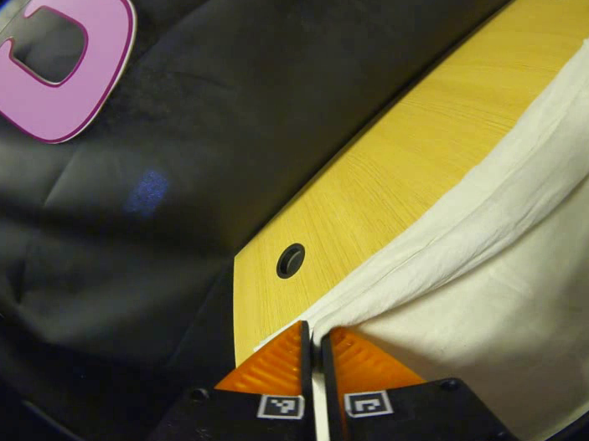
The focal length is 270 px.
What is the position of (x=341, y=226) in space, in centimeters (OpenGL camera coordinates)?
(5.2, -0.8, -29.6)

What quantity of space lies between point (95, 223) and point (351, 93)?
1.461ft

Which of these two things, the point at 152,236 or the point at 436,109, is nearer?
the point at 436,109

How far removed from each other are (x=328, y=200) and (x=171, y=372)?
1.842ft

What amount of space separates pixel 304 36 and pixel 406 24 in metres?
0.181

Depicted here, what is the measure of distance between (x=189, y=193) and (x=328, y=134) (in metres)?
0.226

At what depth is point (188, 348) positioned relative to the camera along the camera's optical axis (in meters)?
0.477

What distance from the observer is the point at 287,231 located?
1.260 ft

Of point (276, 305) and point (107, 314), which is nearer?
point (276, 305)

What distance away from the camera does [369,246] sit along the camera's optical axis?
0.802ft

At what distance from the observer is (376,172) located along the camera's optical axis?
0.302 m

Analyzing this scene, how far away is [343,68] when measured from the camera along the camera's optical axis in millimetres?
319

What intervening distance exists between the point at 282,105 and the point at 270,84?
3.8cm

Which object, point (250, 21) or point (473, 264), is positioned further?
point (250, 21)

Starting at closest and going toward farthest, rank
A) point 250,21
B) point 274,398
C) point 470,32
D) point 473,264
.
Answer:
point 274,398
point 473,264
point 250,21
point 470,32

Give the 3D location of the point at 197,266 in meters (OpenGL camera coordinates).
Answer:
(-0.165, -0.090, -0.429)

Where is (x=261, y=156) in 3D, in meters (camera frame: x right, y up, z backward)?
(-0.047, 0.103, -0.368)

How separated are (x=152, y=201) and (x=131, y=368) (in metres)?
0.471

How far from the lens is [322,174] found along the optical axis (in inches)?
15.89

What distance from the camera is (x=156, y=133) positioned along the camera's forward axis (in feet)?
0.992

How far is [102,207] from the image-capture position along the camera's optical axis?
0.322m

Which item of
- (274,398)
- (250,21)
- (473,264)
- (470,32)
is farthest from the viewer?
(470,32)

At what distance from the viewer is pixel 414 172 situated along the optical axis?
0.253 m
